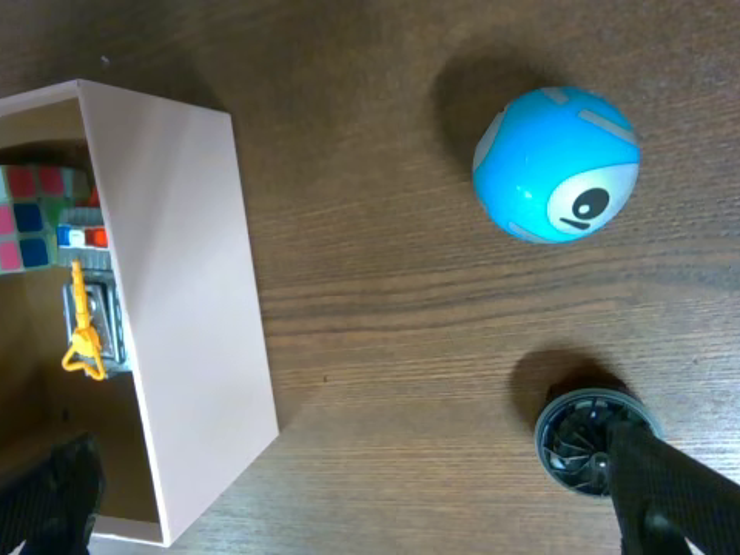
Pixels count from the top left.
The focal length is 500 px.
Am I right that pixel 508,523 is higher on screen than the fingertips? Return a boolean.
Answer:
false
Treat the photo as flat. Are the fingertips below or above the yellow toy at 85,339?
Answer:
below
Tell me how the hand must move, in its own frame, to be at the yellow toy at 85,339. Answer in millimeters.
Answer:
left by 119 millimeters; down by 51 millimeters; forward by 123 millimeters
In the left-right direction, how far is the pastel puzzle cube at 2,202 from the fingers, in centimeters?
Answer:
left by 17.9 centimeters
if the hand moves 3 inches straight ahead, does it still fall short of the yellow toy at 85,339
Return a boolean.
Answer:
true
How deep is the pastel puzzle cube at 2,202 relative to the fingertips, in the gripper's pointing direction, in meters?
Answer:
0.179 meters
